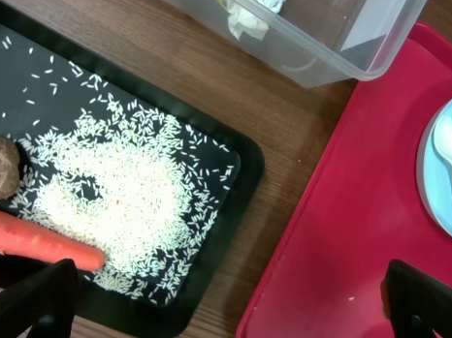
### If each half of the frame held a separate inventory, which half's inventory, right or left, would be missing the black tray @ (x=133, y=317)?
right

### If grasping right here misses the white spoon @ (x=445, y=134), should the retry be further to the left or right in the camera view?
right

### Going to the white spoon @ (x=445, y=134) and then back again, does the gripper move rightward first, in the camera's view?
yes

